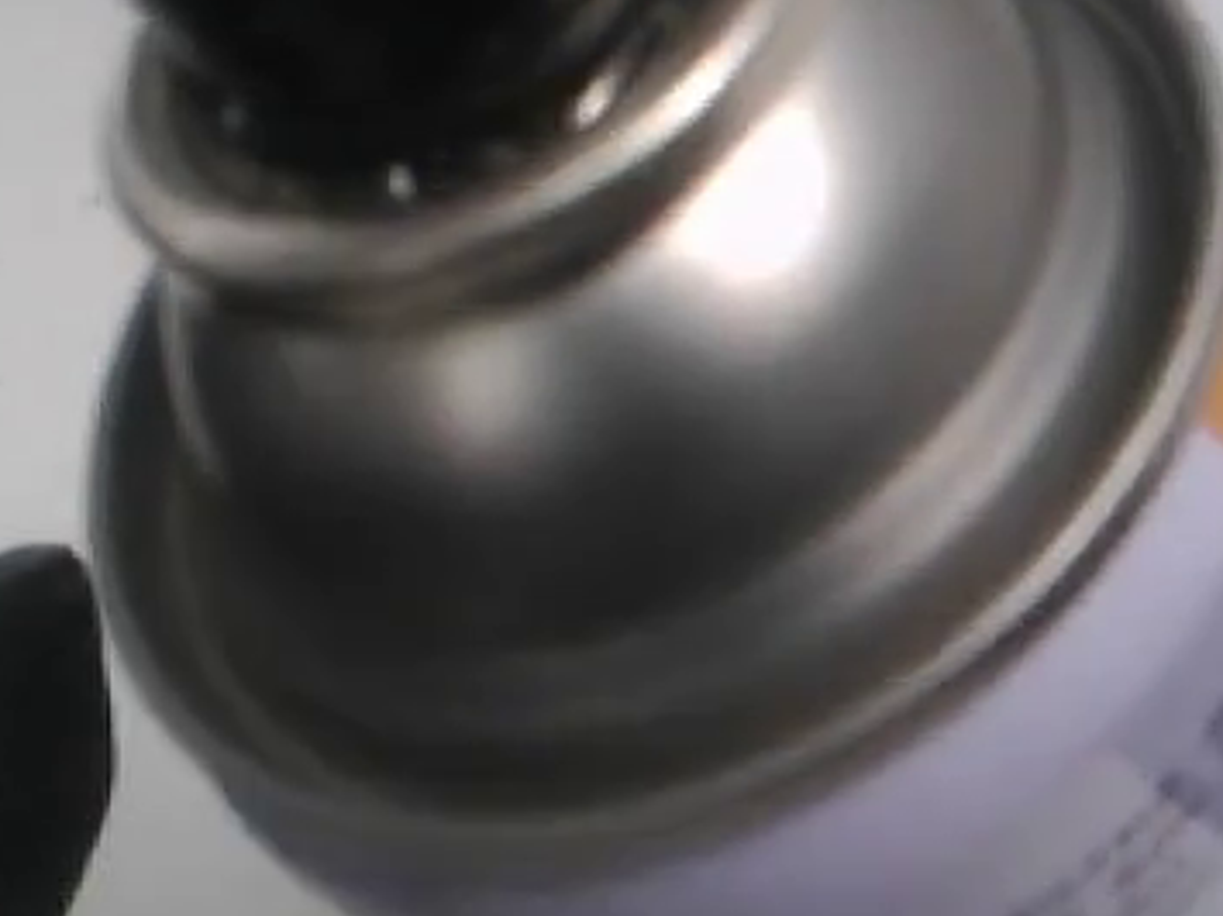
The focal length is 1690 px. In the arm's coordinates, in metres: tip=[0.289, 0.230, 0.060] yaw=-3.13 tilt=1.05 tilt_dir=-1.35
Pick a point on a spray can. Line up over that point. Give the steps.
Spray can: pixel (718, 532)
Going straight down, the gripper lands at: (793, 759)
Gap right in the picture ≈ 0.015 m (as if seen from straight overhead; perspective puts the point's pixel left of the landing spot)
Gap up in the picture ≈ -0.014 m (as if seen from straight overhead; perspective puts the point's pixel above the landing spot)
Picture right, in the arm's axes = (cos(yaw), sin(yaw)) = (cos(-3.13), sin(-3.13)) = (-1.000, -0.012)
Picture up, in the arm's axes = (-sin(yaw), cos(yaw)) = (0.012, -1.000)
Move = gap right · picture right + gap up · picture up = 0.015 · (-1.000, -0.012) + (-0.014) · (0.012, -1.000) = (-0.015, 0.014) m
New position = tip + move = (0.289, 0.230) + (-0.015, 0.014) = (0.274, 0.244) m
Length of the move = √((-0.015)² + 0.014²) = 0.021 m
Lined up before moving (within 0.02 m)? 0.021 ≥ 0.02, so no
